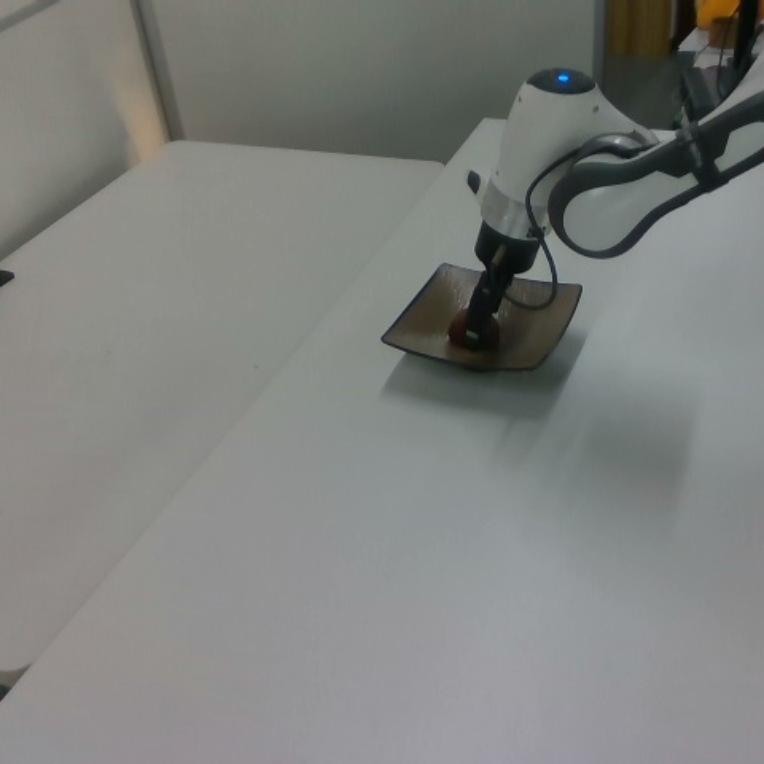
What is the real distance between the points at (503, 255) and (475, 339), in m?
0.118
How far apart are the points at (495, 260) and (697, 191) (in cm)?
27.4
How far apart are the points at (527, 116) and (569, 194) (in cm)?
11.1
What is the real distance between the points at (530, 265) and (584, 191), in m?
0.206
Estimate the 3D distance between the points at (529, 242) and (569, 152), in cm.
12.7
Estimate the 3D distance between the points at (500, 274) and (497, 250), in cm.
3.2
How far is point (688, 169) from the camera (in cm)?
92.0
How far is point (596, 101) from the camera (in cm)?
100.9
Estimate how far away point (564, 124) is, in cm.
100.9
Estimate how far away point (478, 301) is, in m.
1.138
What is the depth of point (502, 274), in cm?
114.4
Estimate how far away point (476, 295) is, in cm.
113.4
